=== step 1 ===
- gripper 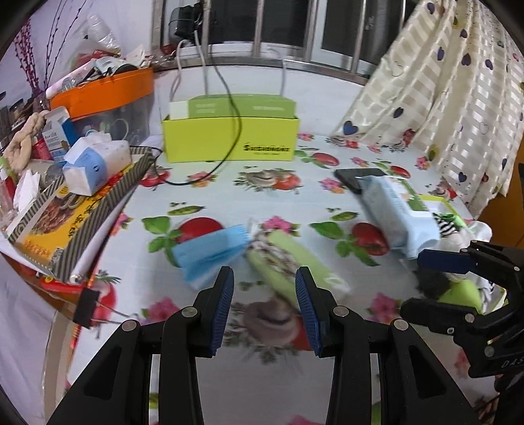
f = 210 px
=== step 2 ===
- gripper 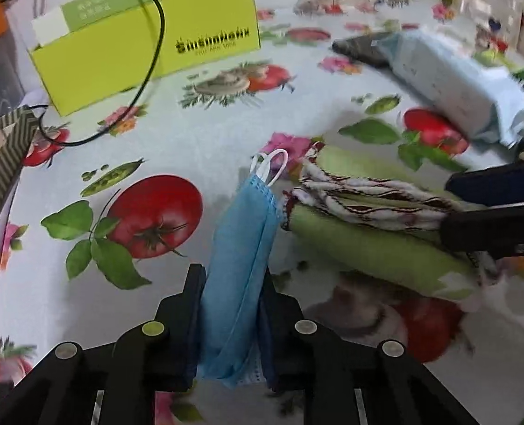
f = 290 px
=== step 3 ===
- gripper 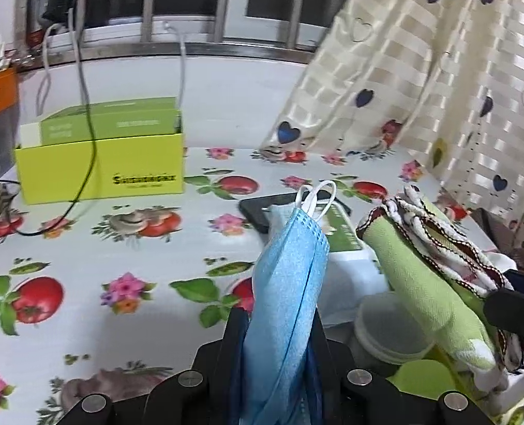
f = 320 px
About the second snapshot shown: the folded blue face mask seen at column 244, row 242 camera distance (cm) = 10.7
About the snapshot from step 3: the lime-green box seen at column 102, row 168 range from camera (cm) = 42.1
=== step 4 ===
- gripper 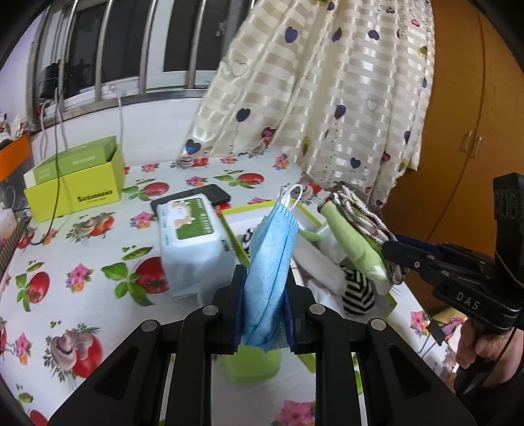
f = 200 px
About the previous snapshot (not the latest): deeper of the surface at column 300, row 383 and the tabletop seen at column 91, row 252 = tabletop seen at column 91, row 252
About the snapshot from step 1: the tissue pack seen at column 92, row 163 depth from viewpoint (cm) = 27.2
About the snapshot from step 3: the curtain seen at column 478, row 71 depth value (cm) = 52.7
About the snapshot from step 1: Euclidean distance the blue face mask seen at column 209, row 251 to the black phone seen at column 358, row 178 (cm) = 30.0
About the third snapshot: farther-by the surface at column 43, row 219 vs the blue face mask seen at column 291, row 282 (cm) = 27.9
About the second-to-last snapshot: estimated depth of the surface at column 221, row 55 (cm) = 55.3
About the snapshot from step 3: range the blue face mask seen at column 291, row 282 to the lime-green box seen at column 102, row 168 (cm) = 40.9
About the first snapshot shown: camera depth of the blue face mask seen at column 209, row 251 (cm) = 20.4
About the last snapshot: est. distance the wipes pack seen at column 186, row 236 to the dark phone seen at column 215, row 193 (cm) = 20.4
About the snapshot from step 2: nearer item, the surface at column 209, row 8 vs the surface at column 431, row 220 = surface at column 431, row 220
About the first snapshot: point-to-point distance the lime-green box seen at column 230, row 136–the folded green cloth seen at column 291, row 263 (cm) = 28.6
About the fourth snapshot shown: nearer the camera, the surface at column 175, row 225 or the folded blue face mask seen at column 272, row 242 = folded blue face mask seen at column 272, row 242
